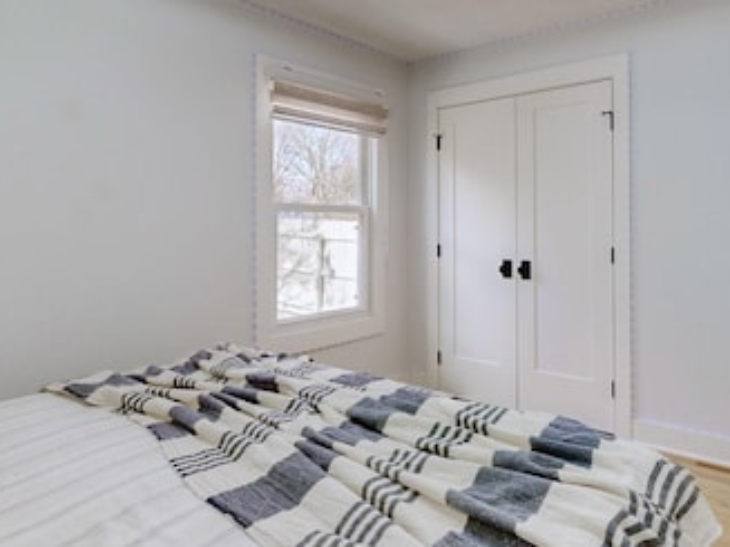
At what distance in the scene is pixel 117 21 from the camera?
2454 mm

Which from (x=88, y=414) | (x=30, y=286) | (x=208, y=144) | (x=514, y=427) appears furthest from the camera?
(x=208, y=144)

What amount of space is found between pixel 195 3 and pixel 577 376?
283 centimetres

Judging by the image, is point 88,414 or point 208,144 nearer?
point 88,414

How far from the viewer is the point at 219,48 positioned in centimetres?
279

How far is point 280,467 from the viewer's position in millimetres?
1298

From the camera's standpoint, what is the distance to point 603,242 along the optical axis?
9.84ft

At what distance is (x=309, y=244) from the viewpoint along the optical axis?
338cm

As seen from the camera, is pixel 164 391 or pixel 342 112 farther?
pixel 342 112

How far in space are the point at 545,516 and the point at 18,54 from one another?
2381mm

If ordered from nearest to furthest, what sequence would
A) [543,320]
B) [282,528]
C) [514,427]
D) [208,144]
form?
[282,528]
[514,427]
[208,144]
[543,320]

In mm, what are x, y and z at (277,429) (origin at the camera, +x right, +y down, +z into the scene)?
(-211, 390, 1500)

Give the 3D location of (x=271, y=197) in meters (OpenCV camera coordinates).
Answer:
(-0.49, -0.42, 3.06)

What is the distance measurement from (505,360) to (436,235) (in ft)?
3.06

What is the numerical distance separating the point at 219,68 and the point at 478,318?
212 cm

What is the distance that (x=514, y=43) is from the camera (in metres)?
3.26

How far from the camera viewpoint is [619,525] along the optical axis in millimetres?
986

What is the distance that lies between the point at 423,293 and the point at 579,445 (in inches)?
104

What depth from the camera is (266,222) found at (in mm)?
3039

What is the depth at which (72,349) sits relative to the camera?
2.43 meters

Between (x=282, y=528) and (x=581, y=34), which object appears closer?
(x=282, y=528)

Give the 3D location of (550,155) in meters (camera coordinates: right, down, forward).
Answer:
(1.11, -0.71, 3.17)

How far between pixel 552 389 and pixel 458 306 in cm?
79
